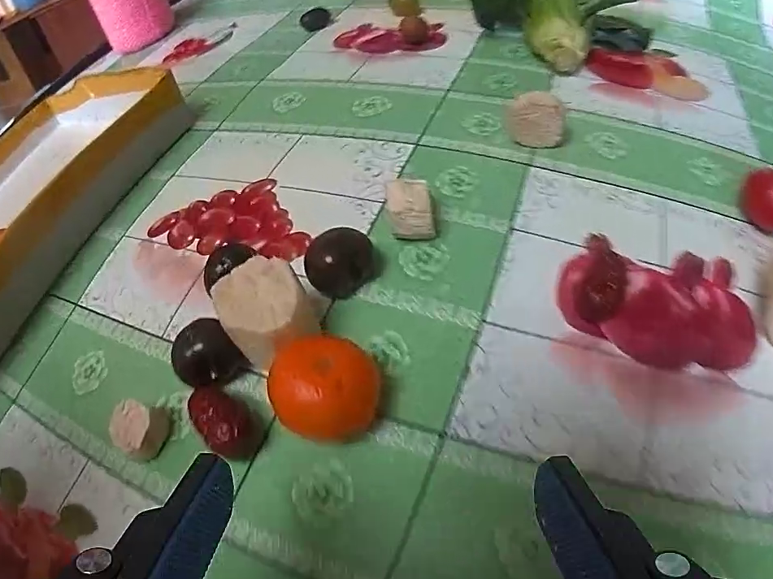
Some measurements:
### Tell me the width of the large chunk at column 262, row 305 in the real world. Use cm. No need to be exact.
I'd say 3 cm.

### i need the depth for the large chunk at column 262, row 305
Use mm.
Roughly 161 mm.

